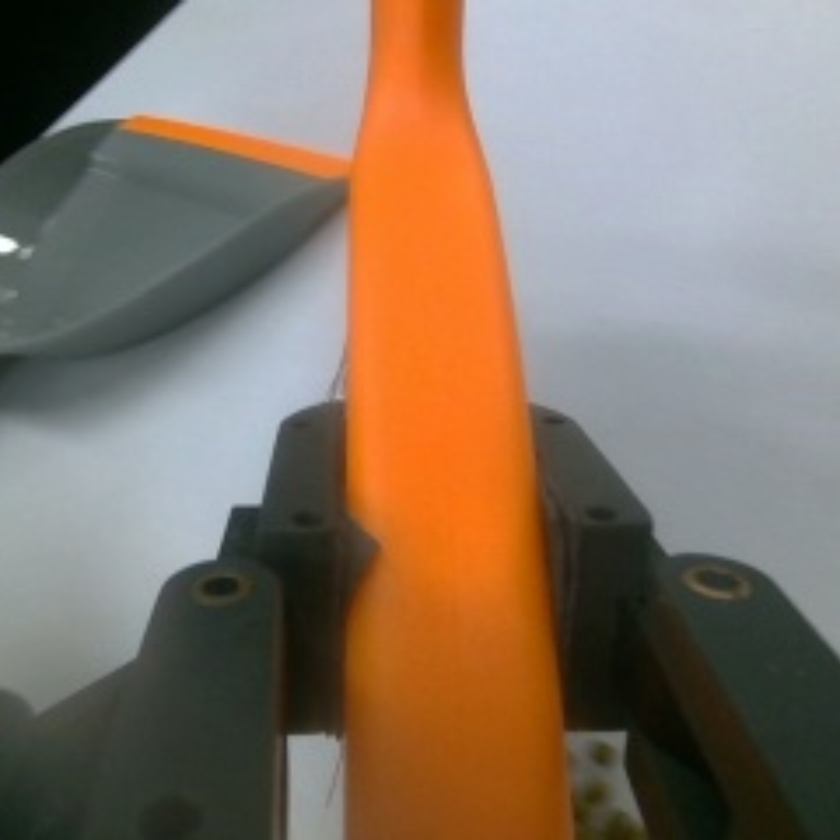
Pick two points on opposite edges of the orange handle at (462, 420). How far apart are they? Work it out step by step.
Actual size ≈ 2.0 cm
Endpoints: (348, 420), (526, 420)
Size in the image = 526 − 348 = 178 px
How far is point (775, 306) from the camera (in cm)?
18.4
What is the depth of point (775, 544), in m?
0.154
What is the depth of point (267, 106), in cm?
34.6
